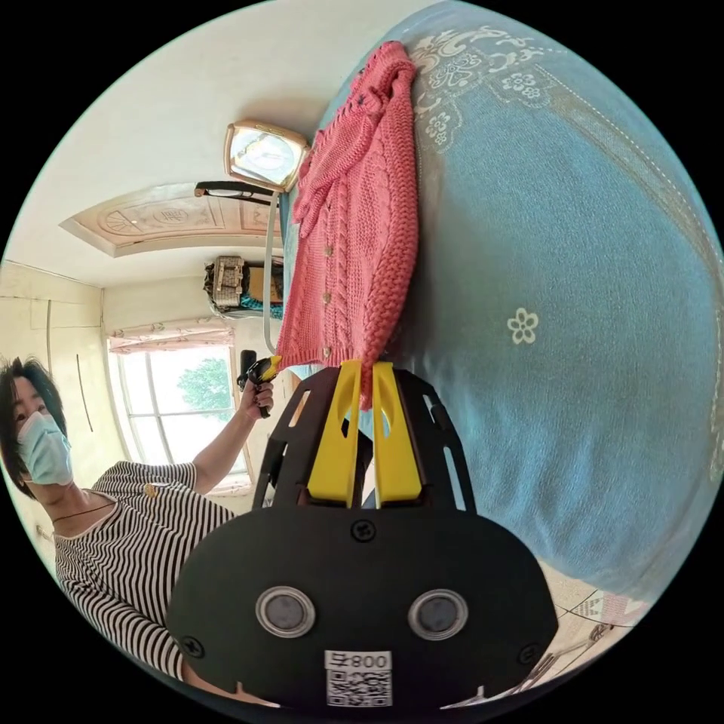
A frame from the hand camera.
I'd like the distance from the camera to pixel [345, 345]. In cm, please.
Roughly 27.5cm from the viewpoint.
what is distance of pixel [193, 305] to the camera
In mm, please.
I'd say 2003mm.
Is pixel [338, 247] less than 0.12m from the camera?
No
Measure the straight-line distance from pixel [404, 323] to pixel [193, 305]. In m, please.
approx 2.877m
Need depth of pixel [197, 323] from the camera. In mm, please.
Roughly 2022mm from the viewpoint.
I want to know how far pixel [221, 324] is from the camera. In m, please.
Roughly 2.169m from the viewpoint.
